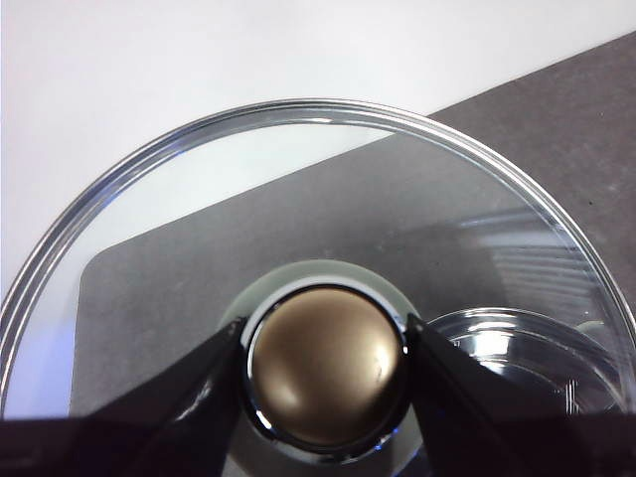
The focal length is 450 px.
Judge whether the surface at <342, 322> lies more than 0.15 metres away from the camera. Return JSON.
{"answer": false}

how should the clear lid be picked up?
grip it by the round knob in the middle and lift it gently, keeping it level.

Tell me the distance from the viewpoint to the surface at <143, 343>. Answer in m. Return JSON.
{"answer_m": 0.626}

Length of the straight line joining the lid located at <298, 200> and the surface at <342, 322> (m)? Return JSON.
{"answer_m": 0.590}

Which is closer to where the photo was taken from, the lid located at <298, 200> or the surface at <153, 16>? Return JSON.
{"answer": "surface at <153, 16>"}

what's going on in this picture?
a clear lid with a round brown-topped knob is seen from above, with dark gripper fingers on either side of the knob and a grey and white surface behind it.

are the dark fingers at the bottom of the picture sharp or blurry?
pretty blurry

